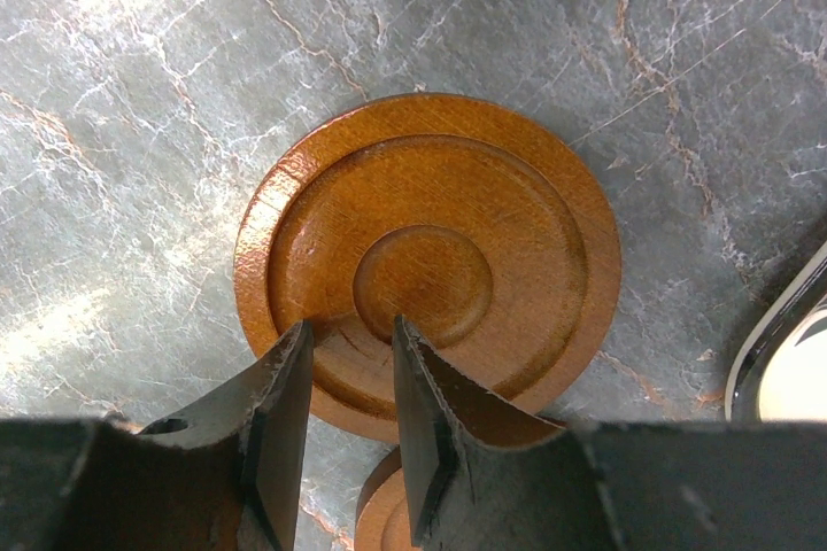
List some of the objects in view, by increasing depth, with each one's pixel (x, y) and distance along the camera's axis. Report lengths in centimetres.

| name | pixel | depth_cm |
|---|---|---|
| round brown wooden plate | [470, 220] | 13.7 |
| round brown wooden object | [383, 524] | 18.0 |

